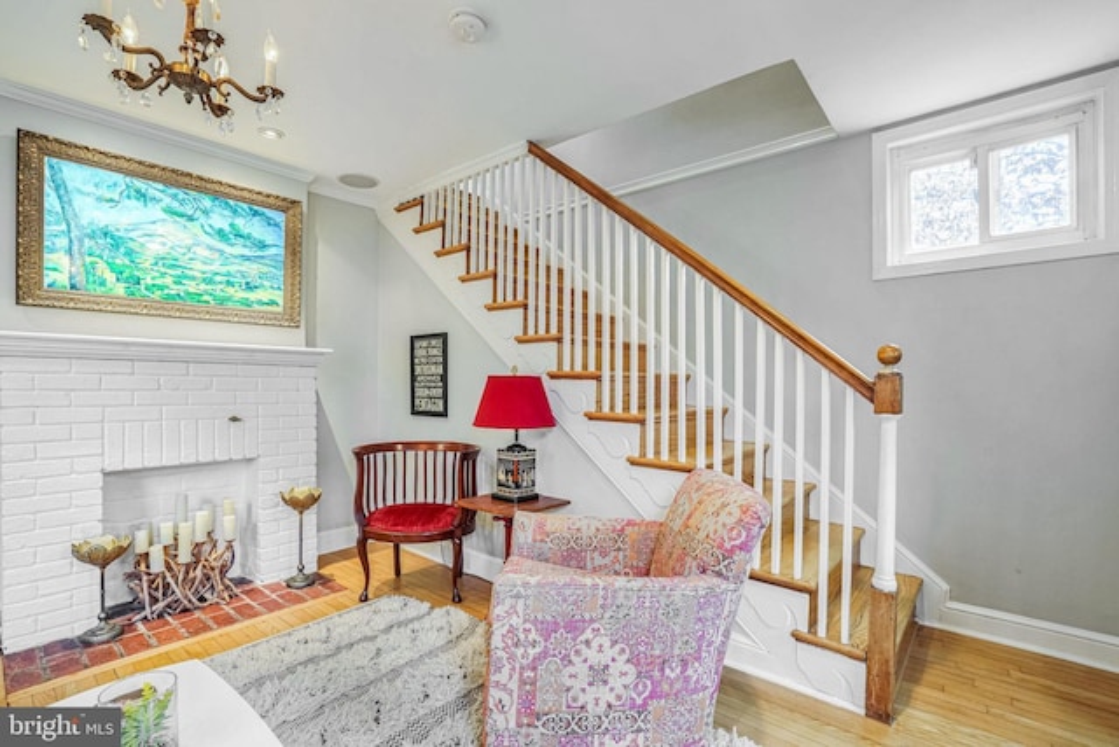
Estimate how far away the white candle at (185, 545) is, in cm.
279.7
